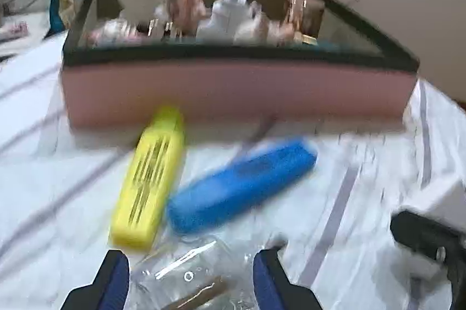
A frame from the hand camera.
After swapping the positions of the yellow highlighter at pixel (151, 175) and the blue highlighter at pixel (228, 192) in an editor, which side of the blue highlighter at pixel (228, 192) is the yellow highlighter at pixel (151, 175) on, right or left?
Right
If the yellow highlighter at pixel (151, 175) were shoved to the right across the picture, would it head toward the edge or the middle?
The middle
